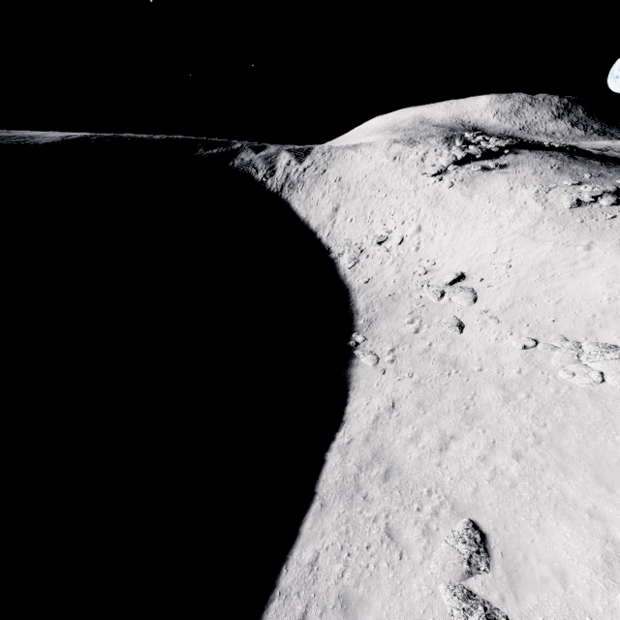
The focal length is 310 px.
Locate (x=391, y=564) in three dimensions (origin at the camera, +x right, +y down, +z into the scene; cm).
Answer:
(216, 672, 820)

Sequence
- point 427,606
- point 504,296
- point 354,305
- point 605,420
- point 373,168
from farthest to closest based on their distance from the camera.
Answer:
1. point 373,168
2. point 354,305
3. point 504,296
4. point 605,420
5. point 427,606

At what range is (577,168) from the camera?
92.4 feet

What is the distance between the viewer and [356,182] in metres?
36.2

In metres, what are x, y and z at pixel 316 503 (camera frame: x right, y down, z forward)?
(0.21, 6.46, 10.37)

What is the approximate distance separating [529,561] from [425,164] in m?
35.3

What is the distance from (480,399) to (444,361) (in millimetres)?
3135

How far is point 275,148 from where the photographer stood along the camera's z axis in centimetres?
4459

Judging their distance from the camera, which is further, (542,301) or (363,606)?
(542,301)

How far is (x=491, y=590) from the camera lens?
7258 mm

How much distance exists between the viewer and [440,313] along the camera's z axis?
2034 cm

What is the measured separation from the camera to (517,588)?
7.20 meters

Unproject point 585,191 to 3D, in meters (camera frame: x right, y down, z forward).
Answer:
(21.64, -9.32, 24.34)

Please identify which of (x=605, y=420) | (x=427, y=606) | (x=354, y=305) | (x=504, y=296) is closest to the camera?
(x=427, y=606)

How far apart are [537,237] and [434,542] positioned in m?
22.5

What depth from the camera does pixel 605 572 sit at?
7.09 meters

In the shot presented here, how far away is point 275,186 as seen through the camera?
1556 inches

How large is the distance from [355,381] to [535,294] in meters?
12.2

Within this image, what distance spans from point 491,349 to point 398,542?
11014 mm

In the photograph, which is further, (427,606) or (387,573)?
(387,573)

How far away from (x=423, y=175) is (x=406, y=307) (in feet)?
61.2

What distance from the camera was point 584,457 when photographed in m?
9.71

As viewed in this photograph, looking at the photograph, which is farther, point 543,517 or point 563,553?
point 543,517
